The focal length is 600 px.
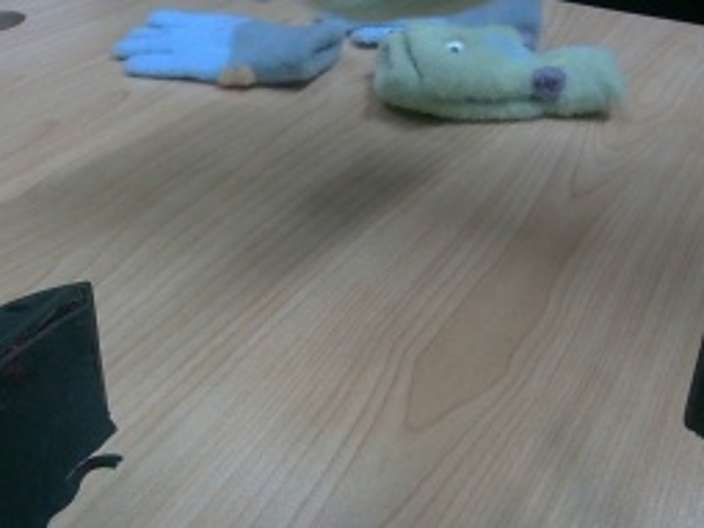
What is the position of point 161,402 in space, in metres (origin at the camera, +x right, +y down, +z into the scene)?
(-0.050, 0.036, 0.155)

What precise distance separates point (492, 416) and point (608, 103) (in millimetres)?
193

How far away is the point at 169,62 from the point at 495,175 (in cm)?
18.8

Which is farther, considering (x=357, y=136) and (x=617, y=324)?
(x=357, y=136)

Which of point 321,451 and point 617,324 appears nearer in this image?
point 321,451

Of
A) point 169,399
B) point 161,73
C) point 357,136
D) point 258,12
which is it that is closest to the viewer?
point 169,399

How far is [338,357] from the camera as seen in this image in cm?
16.7

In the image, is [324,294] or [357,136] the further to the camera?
[357,136]

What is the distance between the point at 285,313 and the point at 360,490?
0.063 m

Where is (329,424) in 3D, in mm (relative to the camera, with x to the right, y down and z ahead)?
(-6, 41, 150)

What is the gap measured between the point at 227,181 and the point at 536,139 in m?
0.137

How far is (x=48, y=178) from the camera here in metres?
0.242

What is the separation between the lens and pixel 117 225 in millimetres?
216

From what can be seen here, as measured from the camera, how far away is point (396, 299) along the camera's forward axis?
187 mm

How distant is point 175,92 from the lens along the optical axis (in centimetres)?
30.8

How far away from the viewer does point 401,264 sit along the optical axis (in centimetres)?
20.1

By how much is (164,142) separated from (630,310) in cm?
19.9

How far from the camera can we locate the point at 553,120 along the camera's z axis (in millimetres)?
287

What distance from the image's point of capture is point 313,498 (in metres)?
0.134

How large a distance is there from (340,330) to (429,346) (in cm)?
2.6

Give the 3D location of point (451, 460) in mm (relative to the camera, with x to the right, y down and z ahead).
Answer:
(24, 47, 143)

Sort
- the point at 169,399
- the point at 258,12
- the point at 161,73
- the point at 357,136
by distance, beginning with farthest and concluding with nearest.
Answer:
the point at 258,12 > the point at 161,73 > the point at 357,136 > the point at 169,399

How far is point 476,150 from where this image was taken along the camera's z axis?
26.2 centimetres
